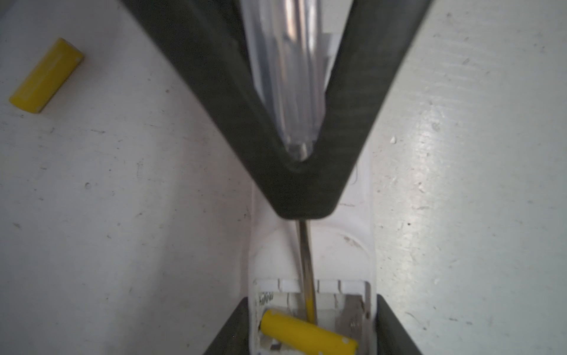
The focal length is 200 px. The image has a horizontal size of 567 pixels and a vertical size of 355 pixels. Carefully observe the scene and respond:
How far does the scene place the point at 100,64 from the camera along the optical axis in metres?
0.117

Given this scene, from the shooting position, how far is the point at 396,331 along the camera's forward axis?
0.071 metres

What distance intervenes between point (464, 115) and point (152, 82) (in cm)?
16.9

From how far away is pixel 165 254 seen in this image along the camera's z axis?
0.349 ft

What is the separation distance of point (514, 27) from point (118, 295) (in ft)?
0.804

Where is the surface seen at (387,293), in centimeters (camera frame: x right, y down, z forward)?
(3.9, 4.5, 9.8)

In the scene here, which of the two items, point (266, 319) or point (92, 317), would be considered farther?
point (92, 317)

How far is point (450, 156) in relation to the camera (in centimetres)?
10.0

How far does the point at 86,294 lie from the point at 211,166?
0.094 metres

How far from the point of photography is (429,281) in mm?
96

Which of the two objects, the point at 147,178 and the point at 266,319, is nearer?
the point at 266,319

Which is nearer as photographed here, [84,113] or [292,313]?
[292,313]

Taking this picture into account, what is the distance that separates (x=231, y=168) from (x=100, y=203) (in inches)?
3.05

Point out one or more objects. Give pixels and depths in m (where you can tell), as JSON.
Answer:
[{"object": "remote control", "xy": [343, 260], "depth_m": 0.082}, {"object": "screwdriver", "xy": [288, 76]}]

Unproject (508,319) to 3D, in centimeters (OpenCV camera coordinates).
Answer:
(9.4, 5.4, 9.3)

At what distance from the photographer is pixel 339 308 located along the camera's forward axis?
8.7 centimetres

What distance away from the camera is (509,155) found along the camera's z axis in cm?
9.8

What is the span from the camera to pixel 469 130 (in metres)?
0.100
